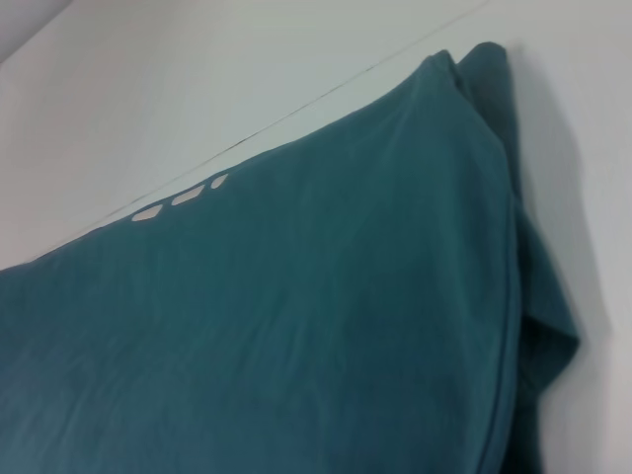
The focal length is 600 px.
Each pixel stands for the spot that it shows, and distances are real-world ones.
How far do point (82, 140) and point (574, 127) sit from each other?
1.769ft

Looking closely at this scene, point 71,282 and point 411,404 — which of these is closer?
point 411,404

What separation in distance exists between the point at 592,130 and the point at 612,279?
2.94 inches

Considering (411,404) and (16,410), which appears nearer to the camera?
(411,404)

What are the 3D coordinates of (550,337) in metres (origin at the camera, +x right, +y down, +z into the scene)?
(0.086, 0.037, 0.228)

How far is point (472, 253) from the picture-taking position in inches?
10.14

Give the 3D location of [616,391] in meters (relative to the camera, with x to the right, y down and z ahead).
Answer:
(0.101, 0.052, 0.206)

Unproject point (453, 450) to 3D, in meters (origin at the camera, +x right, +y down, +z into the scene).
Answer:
(0.050, 0.079, 0.226)

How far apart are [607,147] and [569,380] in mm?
103

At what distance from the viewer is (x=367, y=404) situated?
0.844ft

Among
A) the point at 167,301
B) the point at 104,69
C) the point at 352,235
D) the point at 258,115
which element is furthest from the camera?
the point at 104,69

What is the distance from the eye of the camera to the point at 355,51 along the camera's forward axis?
414 mm

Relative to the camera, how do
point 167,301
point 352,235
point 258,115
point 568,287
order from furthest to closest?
1. point 258,115
2. point 167,301
3. point 352,235
4. point 568,287

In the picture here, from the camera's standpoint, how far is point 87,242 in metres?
0.52

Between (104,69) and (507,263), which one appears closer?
(507,263)

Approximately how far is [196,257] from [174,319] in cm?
4.5

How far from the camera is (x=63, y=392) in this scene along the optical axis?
415mm

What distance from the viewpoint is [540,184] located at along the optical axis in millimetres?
267

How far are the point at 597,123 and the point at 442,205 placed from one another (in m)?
0.07

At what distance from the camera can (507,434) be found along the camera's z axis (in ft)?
0.71

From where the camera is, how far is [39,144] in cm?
73.8

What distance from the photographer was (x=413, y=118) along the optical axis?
1.033 ft

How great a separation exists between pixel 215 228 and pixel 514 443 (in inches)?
9.57
